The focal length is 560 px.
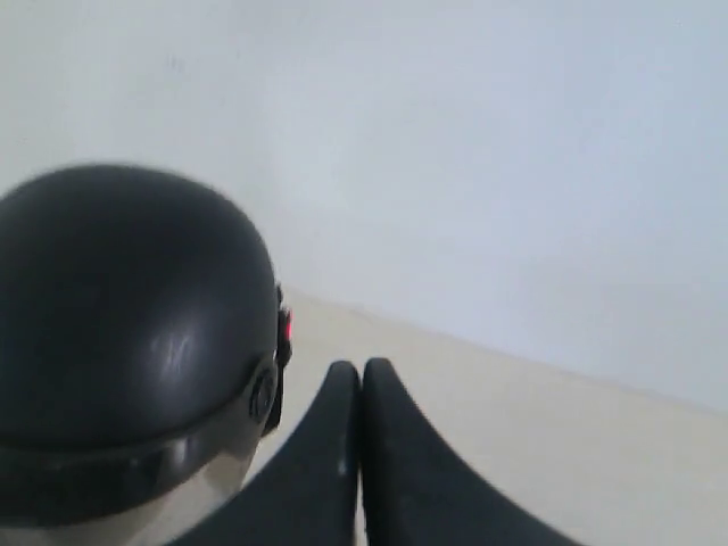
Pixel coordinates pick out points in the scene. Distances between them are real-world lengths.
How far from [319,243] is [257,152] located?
15.9cm

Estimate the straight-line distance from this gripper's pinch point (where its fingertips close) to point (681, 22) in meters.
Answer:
0.555

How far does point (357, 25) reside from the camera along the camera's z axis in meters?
0.627

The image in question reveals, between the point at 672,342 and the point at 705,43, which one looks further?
the point at 672,342

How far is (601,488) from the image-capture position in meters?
0.647

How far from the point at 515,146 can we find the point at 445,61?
125 mm

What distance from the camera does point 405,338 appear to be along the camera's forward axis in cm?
82.9

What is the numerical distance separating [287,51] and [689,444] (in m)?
0.694

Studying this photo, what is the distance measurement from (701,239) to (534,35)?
11.79 inches

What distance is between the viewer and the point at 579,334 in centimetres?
76.5

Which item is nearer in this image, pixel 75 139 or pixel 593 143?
pixel 593 143

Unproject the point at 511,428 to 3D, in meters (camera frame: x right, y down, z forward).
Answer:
(0.188, 0.231, 0.709)

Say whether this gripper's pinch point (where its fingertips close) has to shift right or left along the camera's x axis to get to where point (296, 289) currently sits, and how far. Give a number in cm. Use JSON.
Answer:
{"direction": "left", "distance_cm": 10.5}

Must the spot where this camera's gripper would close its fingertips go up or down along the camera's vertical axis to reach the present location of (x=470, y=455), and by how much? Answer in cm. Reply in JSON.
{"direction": "down", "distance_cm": 21.9}

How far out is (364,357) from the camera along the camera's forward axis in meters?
0.791

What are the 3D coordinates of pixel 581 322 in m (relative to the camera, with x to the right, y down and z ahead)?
(0.294, 0.104, 0.753)

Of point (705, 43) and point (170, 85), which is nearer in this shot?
point (705, 43)

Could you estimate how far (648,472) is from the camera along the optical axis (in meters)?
0.669

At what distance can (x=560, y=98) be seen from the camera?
60.0 cm

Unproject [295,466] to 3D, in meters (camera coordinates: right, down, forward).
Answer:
(-0.009, 0.030, 0.076)

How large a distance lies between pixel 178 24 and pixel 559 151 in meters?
0.485

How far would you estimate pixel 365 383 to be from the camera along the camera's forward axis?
10.3cm

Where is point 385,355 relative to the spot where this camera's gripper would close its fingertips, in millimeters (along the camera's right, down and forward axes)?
(33, 126, 676)

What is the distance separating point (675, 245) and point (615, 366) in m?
0.208

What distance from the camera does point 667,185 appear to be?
0.616 metres
